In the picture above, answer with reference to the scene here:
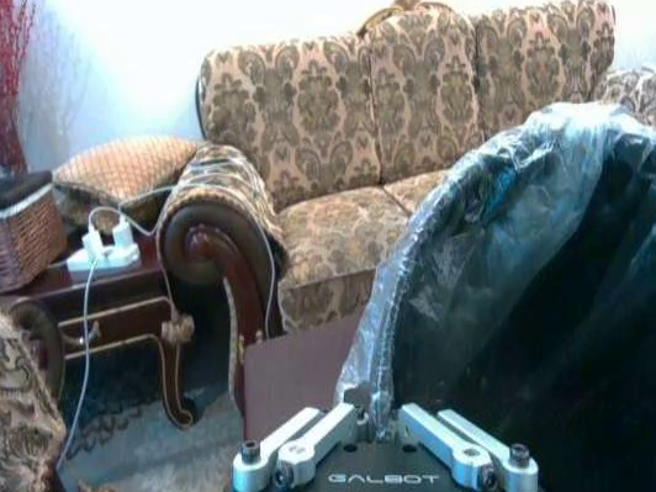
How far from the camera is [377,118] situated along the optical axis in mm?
1863

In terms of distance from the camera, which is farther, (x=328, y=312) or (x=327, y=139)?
(x=327, y=139)

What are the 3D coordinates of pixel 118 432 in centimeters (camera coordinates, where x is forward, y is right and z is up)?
(157.2, -80.6, -54.1)

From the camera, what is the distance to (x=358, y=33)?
1.99 meters

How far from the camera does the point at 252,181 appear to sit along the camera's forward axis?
61.30 inches

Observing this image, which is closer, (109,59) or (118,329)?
(118,329)

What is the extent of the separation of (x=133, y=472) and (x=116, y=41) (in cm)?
140.5

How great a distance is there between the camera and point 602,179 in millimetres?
241

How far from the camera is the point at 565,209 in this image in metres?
0.23

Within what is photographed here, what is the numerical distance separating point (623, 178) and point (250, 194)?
127.0 cm

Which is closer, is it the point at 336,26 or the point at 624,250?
the point at 624,250

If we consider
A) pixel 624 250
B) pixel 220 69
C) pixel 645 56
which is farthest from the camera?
pixel 645 56

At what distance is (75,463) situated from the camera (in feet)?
4.87

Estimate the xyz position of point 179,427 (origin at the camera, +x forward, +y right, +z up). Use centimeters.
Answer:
(153.0, -56.1, -51.5)

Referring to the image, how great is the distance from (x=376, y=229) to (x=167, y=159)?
0.88 metres

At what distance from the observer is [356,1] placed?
6.700 feet

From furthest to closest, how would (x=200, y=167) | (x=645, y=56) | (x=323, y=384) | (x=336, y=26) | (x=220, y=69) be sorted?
(x=645, y=56), (x=336, y=26), (x=220, y=69), (x=200, y=167), (x=323, y=384)

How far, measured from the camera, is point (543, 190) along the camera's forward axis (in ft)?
0.79

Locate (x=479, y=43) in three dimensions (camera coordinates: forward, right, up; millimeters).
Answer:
(1914, 726, 729)

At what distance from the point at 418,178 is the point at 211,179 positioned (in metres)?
0.93

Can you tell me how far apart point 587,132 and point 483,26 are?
1.92 metres

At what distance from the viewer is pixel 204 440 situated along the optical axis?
1.47 meters

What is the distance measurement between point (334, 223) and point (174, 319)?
0.61 meters
